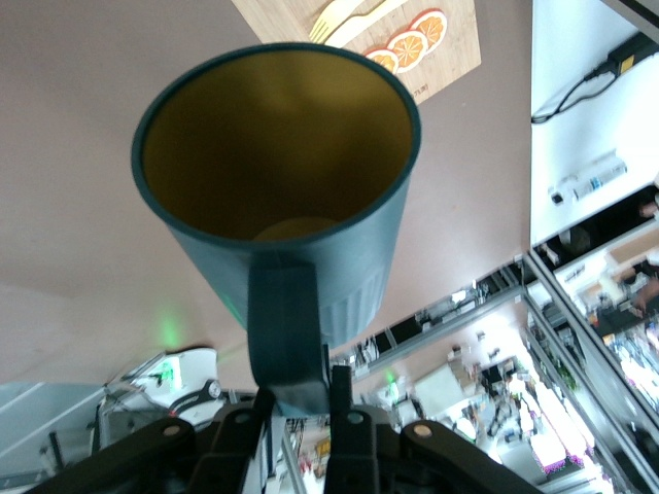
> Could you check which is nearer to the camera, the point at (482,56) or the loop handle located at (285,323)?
the loop handle located at (285,323)
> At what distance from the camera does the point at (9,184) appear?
473 mm
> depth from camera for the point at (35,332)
735 mm
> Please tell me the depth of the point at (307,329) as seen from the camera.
98 mm
